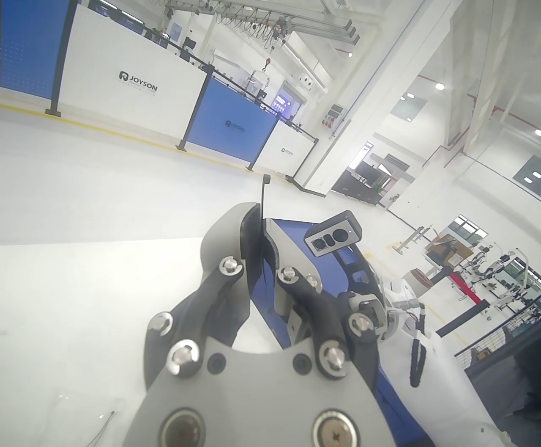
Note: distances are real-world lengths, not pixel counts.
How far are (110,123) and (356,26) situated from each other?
4.74 metres

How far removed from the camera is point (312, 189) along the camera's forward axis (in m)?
4.86

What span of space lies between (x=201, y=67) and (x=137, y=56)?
0.74 meters

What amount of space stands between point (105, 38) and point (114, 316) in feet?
8.94

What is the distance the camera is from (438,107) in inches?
224.58

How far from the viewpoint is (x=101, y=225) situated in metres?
1.31

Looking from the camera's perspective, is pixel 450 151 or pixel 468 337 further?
pixel 450 151

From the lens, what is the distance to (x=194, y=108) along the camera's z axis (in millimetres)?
2703

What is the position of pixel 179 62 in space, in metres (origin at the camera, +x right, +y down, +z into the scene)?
(-0.964, -1.865, 2.248)

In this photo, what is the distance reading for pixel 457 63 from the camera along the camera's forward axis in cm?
430.2

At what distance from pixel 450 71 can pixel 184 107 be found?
6312 millimetres

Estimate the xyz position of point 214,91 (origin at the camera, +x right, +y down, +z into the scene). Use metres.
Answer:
(-0.654, -1.779, 2.677)

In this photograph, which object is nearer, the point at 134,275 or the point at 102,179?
the point at 134,275

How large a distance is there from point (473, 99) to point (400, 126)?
201.2 centimetres

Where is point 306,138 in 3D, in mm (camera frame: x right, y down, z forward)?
(913, -1773, 4200)

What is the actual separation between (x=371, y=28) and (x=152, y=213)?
5.02m

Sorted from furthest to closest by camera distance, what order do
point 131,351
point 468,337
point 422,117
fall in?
point 422,117
point 468,337
point 131,351

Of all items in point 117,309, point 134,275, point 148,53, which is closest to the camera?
point 117,309

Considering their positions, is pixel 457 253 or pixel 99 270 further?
pixel 457 253

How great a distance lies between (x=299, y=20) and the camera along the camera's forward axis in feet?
13.07

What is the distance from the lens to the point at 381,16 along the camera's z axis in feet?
11.10

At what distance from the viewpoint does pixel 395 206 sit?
663.4 centimetres

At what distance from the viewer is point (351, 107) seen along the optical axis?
3.94 meters
